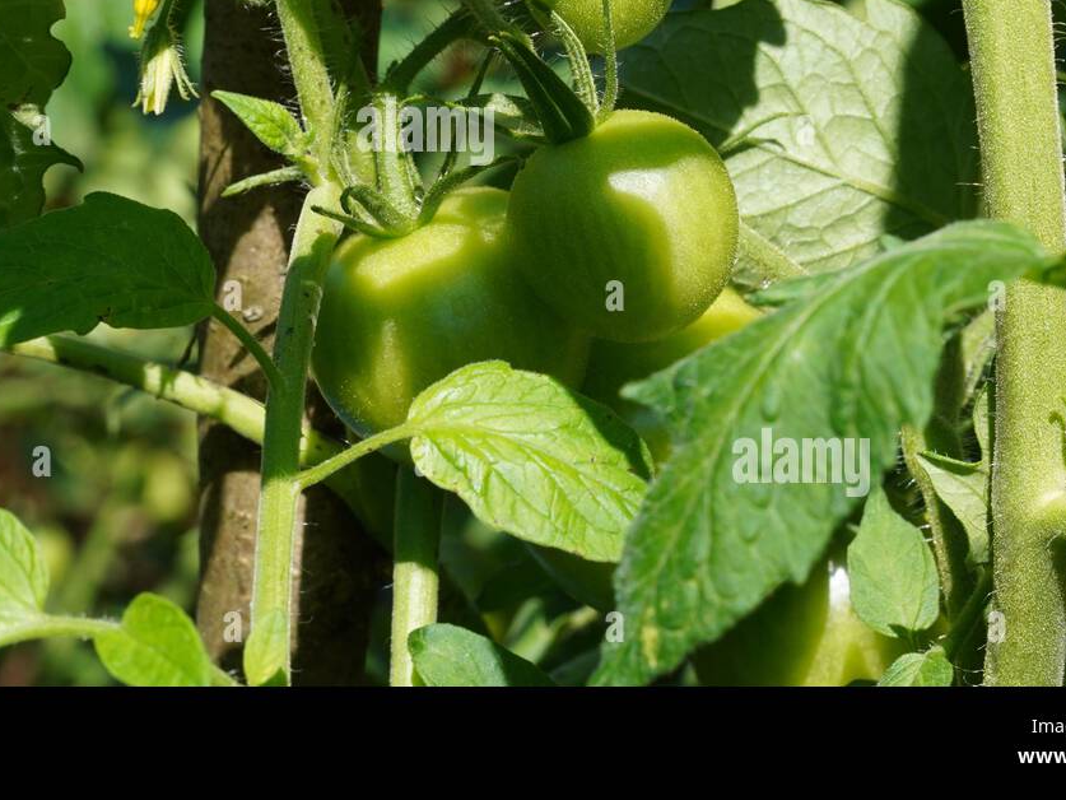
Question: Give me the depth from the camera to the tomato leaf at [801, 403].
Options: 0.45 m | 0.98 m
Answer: 0.45 m

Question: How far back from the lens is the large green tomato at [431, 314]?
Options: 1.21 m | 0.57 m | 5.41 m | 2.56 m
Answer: 0.57 m

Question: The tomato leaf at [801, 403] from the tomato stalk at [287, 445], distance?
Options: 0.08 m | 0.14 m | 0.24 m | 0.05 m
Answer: 0.14 m

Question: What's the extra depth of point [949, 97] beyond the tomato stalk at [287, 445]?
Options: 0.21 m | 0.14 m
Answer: 0.14 m

